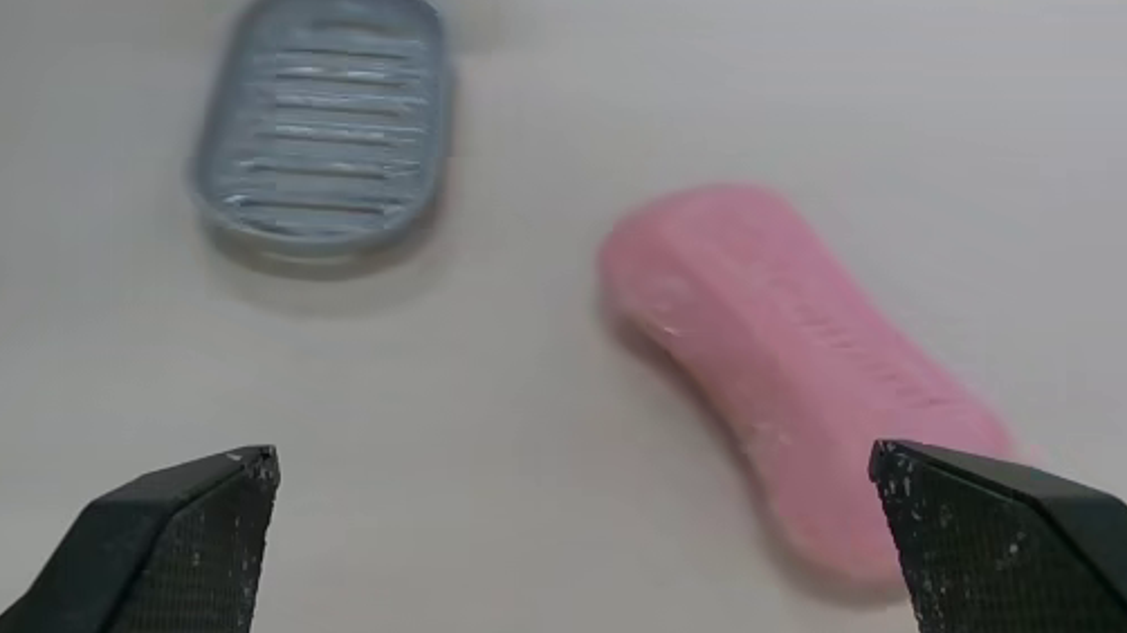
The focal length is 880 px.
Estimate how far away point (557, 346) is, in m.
0.183
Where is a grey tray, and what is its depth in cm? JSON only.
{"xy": [319, 156], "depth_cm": 21.3}
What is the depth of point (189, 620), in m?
0.075
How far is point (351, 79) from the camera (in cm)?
23.0
